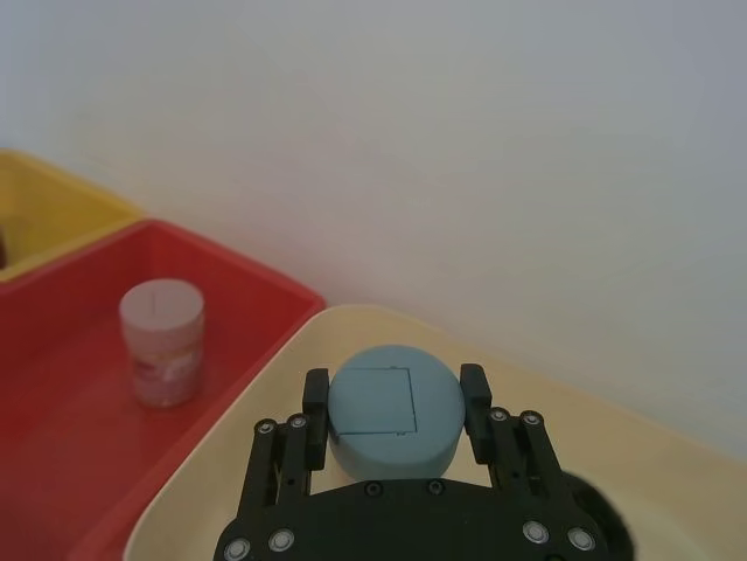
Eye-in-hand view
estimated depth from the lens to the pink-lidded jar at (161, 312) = 12.1in
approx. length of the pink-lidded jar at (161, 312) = 3.6in
